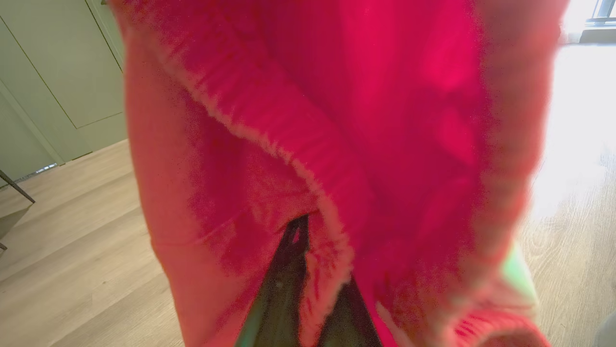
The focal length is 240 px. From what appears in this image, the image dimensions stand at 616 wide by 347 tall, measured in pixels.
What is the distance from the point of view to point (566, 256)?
59.0cm

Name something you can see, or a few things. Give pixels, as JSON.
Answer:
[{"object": "red fabric", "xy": [337, 120]}]

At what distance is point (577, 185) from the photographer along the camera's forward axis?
0.774 metres

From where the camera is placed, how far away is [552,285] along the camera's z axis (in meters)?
0.538

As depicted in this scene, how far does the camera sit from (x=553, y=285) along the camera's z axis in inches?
21.15

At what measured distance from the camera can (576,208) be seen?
2.307ft

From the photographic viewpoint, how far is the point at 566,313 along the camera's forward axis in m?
0.484
